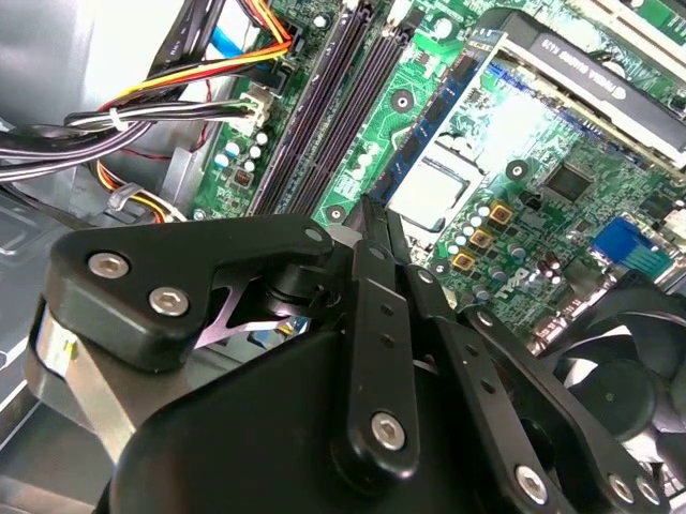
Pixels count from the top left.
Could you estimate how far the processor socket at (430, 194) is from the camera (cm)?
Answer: 24.1 centimetres.
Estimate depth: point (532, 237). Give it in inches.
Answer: 10.1 inches.
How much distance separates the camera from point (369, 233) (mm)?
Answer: 143 millimetres.
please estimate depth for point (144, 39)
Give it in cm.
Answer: 23.0 centimetres.
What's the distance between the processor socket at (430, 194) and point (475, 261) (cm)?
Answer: 5.7 centimetres.
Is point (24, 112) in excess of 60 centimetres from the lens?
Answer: No.
